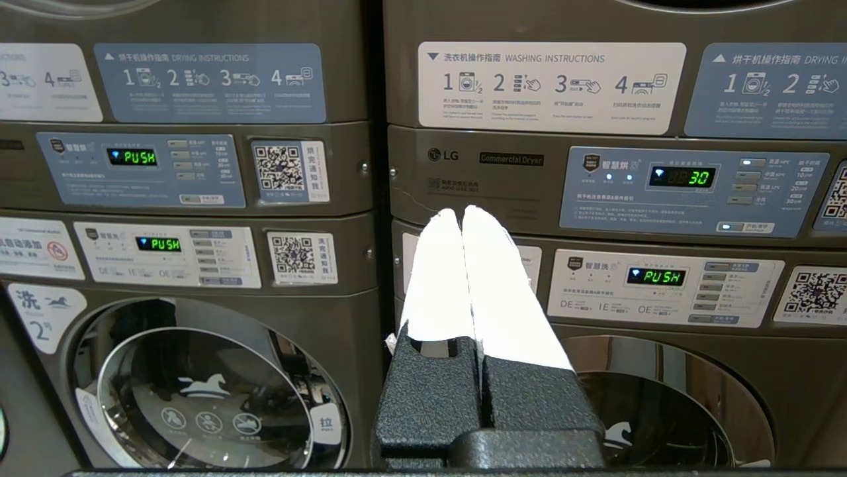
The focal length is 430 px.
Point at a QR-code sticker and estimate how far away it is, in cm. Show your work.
Location: (301, 249)
Edge pixels: (272, 258), (335, 257)
Size in the image = sqrt((335 - 272)^2 + (258 - 257)^2) = 63 px
Physical size: about 9.6 cm
Distance = focal length * physical size / size in the image = 430 * 9.6 / 63 = 65.5 cm
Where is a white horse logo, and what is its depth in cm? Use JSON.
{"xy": [201, 388], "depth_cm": 80.0}
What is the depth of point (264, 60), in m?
0.530
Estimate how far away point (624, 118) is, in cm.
48.3
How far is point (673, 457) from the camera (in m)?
0.717
